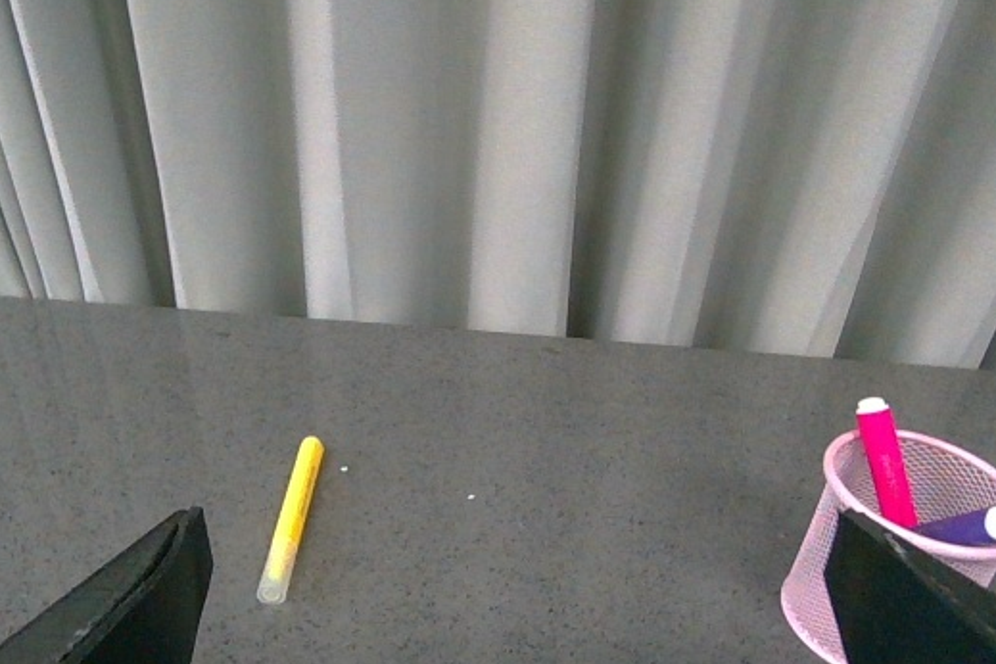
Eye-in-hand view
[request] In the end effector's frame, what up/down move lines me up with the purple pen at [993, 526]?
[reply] down by 15.4 centimetres
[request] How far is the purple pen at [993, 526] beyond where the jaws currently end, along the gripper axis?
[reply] 18.0 centimetres
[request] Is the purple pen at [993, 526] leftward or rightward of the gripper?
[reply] right
